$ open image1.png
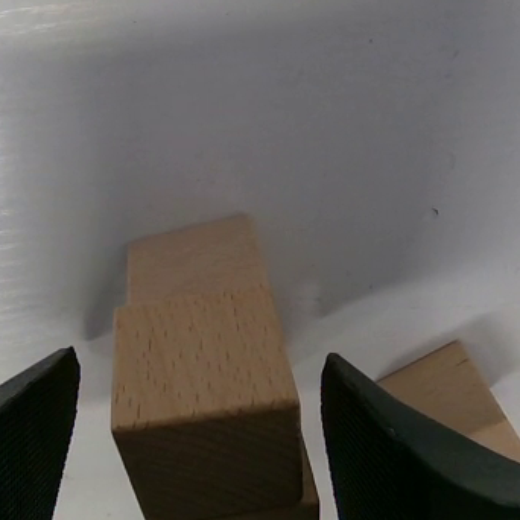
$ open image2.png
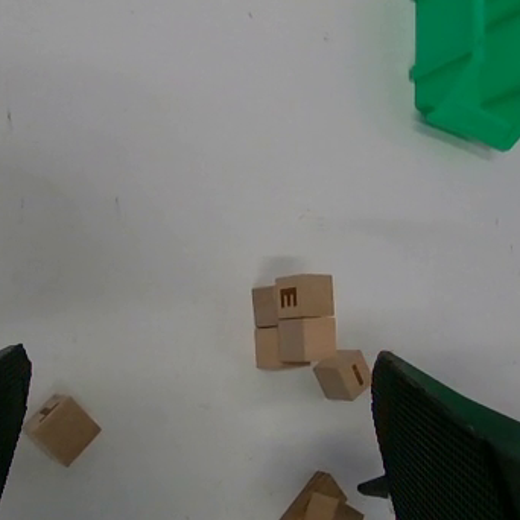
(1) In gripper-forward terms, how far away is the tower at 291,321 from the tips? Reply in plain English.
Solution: The tower at 291,321: 16.6 centimetres.
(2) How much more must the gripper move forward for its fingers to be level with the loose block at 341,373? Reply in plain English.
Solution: Estimated 16.2 centimetres.
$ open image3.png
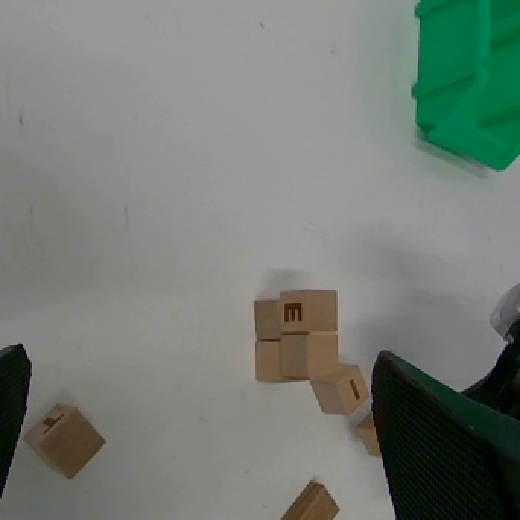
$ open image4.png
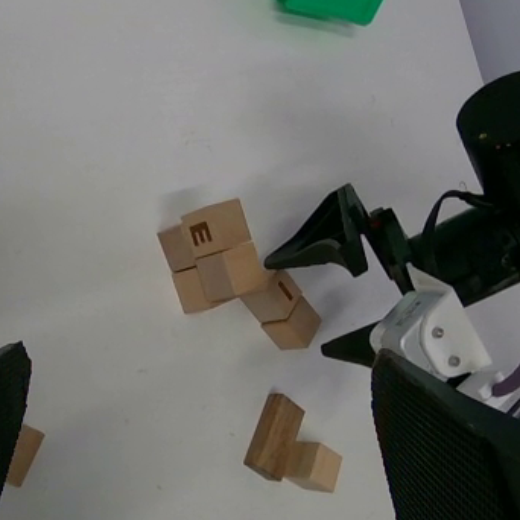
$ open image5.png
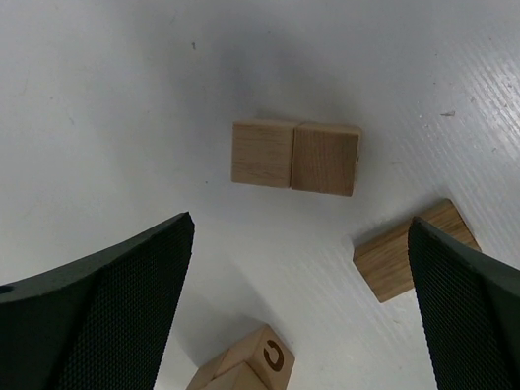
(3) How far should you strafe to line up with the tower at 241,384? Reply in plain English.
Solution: I'd say 3.1 centimetres left.
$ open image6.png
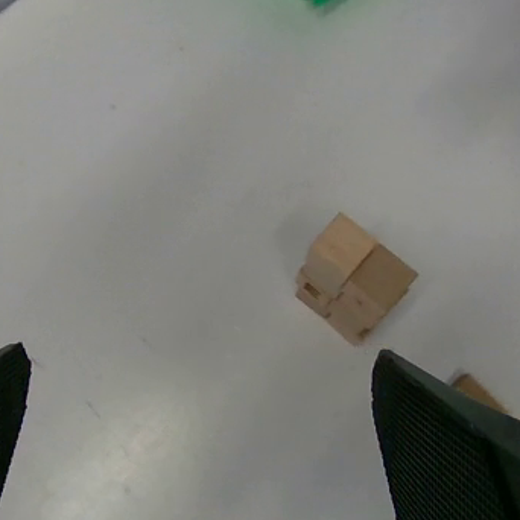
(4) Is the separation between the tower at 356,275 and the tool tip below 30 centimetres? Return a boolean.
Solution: True
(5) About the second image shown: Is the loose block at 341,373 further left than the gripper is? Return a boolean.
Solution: False
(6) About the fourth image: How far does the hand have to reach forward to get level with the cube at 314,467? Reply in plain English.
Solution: 9.9 centimetres more.
